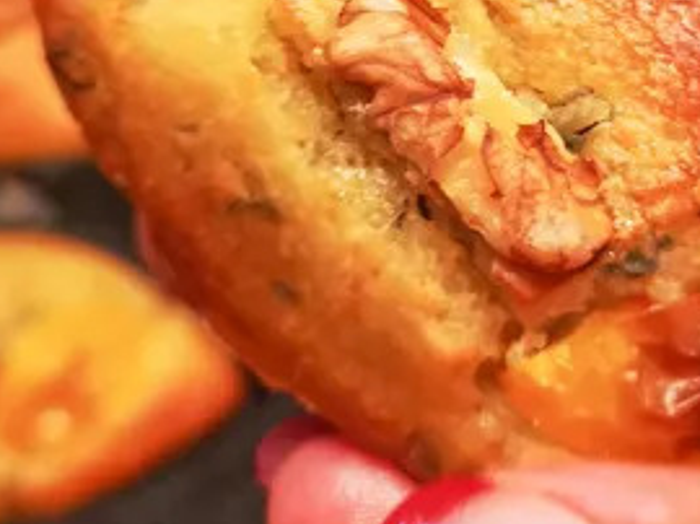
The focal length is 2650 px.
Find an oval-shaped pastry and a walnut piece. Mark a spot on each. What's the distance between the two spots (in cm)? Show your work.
Oval-shaped pastry: pixel (431, 63), depth ≈ 15.0 cm
Walnut piece: pixel (467, 131), depth ≈ 14.9 cm
Gap in the image plane ≈ 0.4 cm
Depth gap = 15.0 − 14.9 = 0.1 cm
Straight-line distance = √(gap in the image plane² + depth gap²) = √(0.4² + 0.1²) = 0.4 cm
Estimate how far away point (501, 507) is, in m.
0.14
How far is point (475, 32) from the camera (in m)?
0.15
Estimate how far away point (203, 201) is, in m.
0.16
